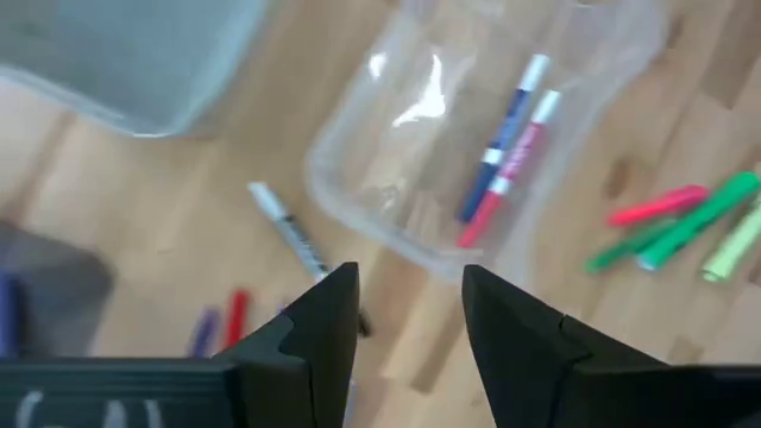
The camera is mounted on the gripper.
Question: How far in front of the tool tip does the blue marker @ [538, 67] sit along the tool axis, ignoring sideways offset, in inches?
Answer: 8.7 inches

Question: How far does the yellow marker @ [719, 266] sit to either side of the jaws, in inches?
Answer: 10.5 inches to the right

Question: Checking alignment with the blue marker @ [538, 67]: does the arm go left or right?
Answer: right

Question: Find how much the blue marker @ [538, 67] is above or below the end effector axis, per the wrist camera. (in inches)
Answer: 2.5 inches up

